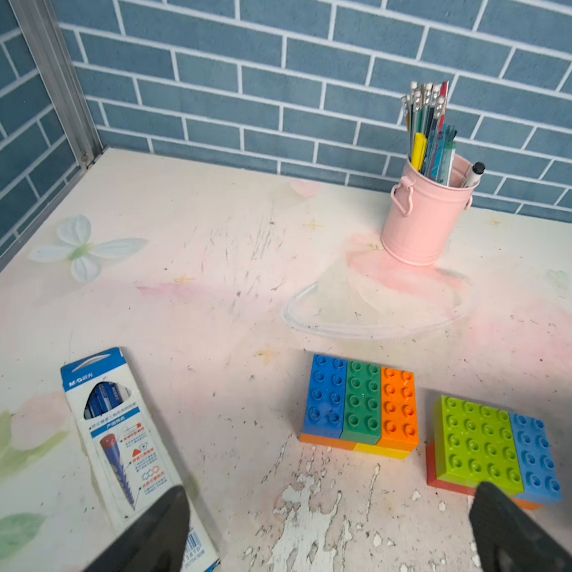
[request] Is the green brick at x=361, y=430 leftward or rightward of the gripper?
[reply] That's right.
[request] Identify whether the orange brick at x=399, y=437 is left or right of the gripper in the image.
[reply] Should be right.
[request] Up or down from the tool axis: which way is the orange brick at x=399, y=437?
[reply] You'd move down.
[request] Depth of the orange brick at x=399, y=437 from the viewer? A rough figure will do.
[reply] Approximately 26 centimetres.
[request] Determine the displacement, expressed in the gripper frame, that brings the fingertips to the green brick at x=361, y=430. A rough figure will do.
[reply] Move 3 centimetres to the right, 12 centimetres down and 13 centimetres forward.
